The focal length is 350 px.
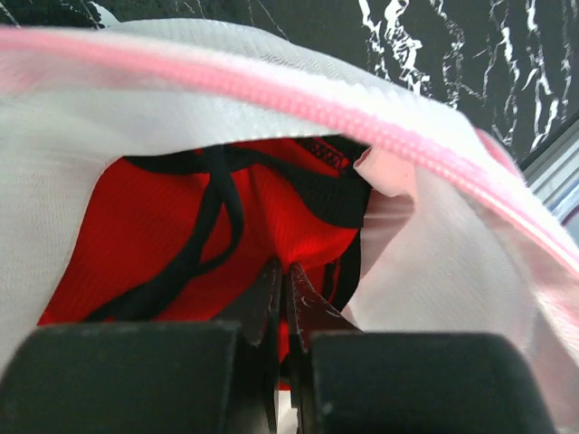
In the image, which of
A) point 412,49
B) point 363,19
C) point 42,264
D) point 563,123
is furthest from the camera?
point 563,123

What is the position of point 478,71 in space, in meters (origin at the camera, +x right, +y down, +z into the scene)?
(0.155, -0.123, 0.289)

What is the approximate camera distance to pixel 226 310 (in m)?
0.09

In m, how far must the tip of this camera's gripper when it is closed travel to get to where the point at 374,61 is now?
0.17

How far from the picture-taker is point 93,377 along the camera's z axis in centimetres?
3.1

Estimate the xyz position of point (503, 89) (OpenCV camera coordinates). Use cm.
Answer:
(19.0, -11.7, 31.3)

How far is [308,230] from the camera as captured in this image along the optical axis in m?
0.15

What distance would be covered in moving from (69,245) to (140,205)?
0.103ft

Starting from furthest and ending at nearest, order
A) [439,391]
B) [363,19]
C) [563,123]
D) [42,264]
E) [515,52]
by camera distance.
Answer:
1. [563,123]
2. [515,52]
3. [363,19]
4. [42,264]
5. [439,391]

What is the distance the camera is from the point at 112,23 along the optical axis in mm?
161

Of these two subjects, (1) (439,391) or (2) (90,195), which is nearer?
(1) (439,391)

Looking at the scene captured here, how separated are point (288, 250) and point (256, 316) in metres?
0.06

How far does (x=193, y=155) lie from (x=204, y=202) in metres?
0.02

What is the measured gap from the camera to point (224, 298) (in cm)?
14.7

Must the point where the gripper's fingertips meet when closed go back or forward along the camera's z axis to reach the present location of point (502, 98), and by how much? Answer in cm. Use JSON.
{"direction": "forward", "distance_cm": 16.7}

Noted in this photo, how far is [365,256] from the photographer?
163 millimetres

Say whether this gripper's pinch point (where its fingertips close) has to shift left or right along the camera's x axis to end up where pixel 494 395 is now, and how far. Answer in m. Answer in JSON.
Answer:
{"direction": "right", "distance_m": 0.020}

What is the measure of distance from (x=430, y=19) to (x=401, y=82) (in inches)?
1.86

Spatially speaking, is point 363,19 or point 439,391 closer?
point 439,391

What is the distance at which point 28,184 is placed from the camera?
13.0cm

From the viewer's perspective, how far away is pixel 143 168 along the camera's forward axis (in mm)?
146

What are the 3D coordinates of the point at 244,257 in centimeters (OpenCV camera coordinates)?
(-2.0, 1.6, 15.2)

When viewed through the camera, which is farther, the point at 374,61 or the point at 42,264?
the point at 374,61

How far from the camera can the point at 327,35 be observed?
215mm

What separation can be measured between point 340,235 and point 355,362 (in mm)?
121

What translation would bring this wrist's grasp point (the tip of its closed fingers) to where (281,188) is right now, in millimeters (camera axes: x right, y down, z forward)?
(-2, -33, 2)

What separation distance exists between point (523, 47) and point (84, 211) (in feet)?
1.19
